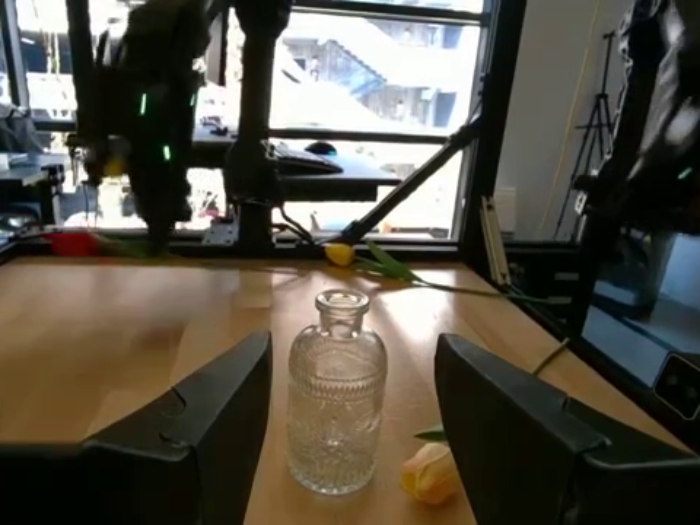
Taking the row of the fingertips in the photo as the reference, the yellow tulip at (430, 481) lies below it.
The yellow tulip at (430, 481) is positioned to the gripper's right.
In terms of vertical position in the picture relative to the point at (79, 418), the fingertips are further up.
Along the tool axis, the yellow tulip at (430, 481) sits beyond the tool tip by 144mm.
